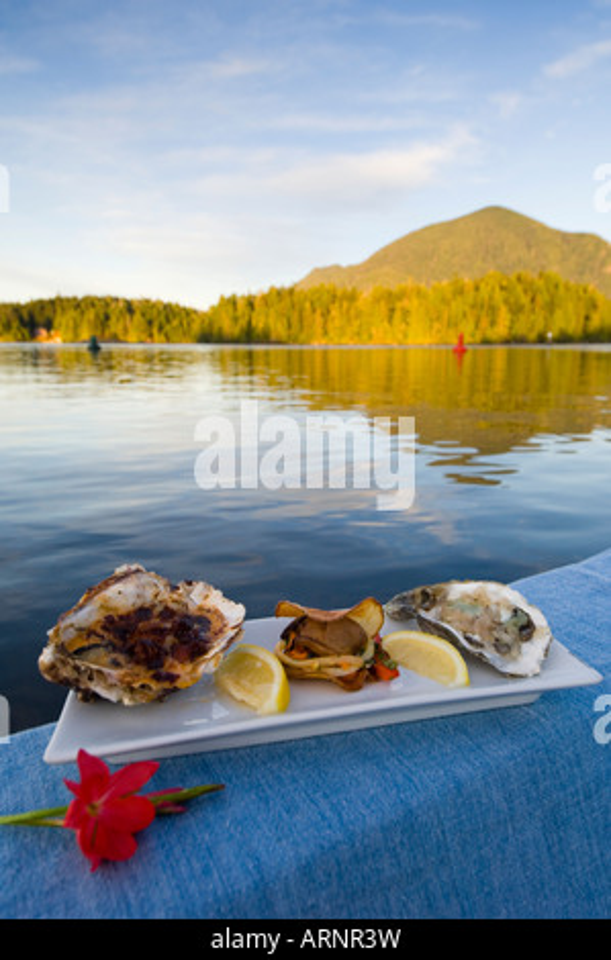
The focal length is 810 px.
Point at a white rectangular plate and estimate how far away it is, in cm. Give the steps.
Pixel: (303, 715)
Edge pixels: (54, 736), (597, 675)
Size in pixels = √((597 - 54)² + (736 - 675)²) = 546 px
Physical size ≈ 31.1 cm
Distance = focal length · physical size / size in pixels = 810 · 31.1 / 546 = 46.1 cm
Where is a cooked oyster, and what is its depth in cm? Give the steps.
Pixel: (139, 638)
Edge pixels: (39, 662), (244, 611)
Size in pixels = √((244 - 39)² + (662 - 611)²) = 211 px
Physical size ≈ 12.7 cm
Distance = focal length · physical size / size in pixels = 810 · 12.7 / 211 = 48.8 cm
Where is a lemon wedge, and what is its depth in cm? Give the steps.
Pixel: (428, 656)
Edge pixels: (383, 638), (468, 679)
Size in pixels = √((468 - 383)² + (679 - 638)²) = 94 px
Physical size ≈ 6.0 cm
Distance = focal length · physical size / size in pixels = 810 · 6.0 / 94 = 51.7 cm
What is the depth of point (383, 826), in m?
0.435
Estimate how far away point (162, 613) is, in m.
0.503
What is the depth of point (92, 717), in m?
0.453
